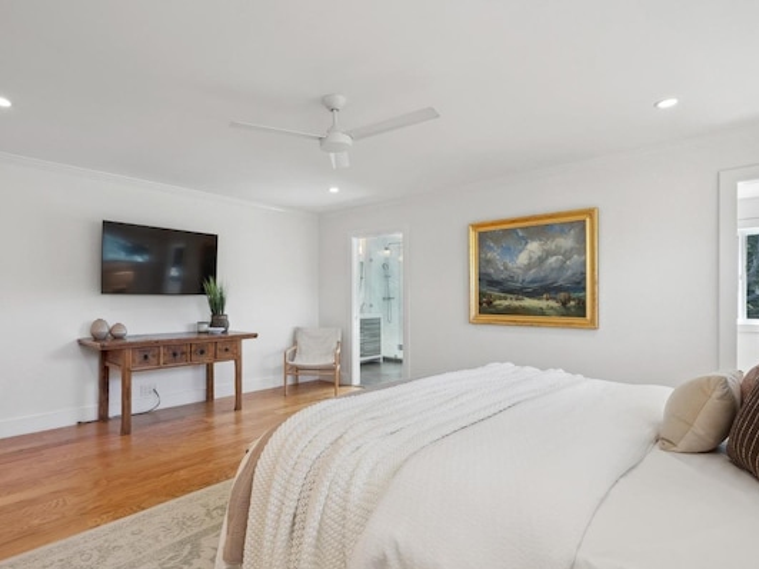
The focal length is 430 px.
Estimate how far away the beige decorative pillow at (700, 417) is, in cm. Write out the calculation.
Opposite edges: (662, 412), (737, 412)
Real size: about 26.0 cm
Apparent size = 737 - 662 = 75 px
Depth = focal length * real size / apparent size = 430 * 26.0 / 75 = 149.1 cm
